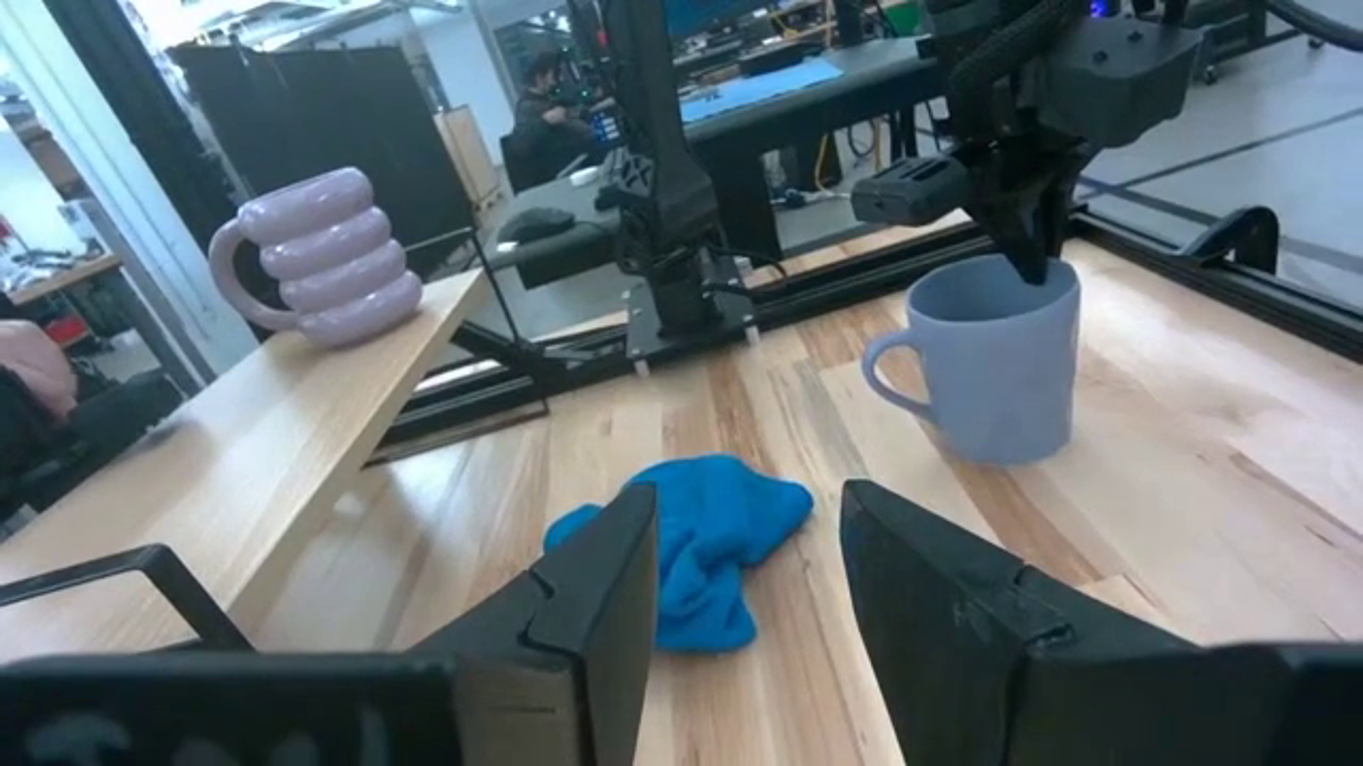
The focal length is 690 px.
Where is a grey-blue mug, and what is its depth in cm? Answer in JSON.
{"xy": [991, 332], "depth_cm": 35.3}
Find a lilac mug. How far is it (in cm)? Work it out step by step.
Pixel: (320, 230)
Opposite edges: (272, 192), (349, 343)
Apparent size = √((349 − 272)² + (343 − 192)²) = 169 px
Real size ≈ 10.6 cm
Distance from the camera = focal length × real size / apparent size = 690 × 10.6 / 169 = 43.3 cm
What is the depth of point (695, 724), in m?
0.310
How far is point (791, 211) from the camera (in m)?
3.703
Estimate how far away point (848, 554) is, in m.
0.100
